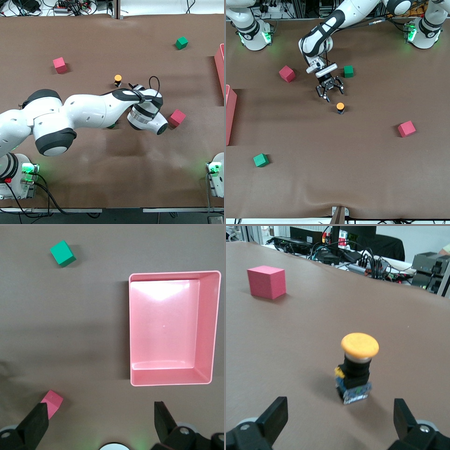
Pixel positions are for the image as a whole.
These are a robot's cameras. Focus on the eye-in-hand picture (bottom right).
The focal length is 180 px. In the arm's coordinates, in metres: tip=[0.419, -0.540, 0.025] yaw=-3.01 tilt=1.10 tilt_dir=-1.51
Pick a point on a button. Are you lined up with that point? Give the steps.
Button: pixel (356, 365)
Going straight down, the gripper lands at: (338, 428)
Offset right in the image ≈ 0.012 m
Offset up in the image ≈ 0.038 m
Image right, in the arm's axes = (cos(yaw), sin(yaw)) = (cos(-3.01), sin(-3.01)) = (-0.991, -0.131)
Image up, in the arm's axes = (-sin(yaw), cos(yaw)) = (0.131, -0.991)
Move = offset right × image right + offset up × image up = 0.012 × (-0.991, -0.131) + 0.038 × (0.131, -0.991) = (-0.007, -0.039) m
Target = tip + move = (0.419, -0.540) + (-0.007, -0.039) = (0.412, -0.579) m
Distance to move = √((-0.007)² + (-0.039)²) = 0.040 m
Lined up (within 0.02 m)? 0.040 ≥ 0.02, so no
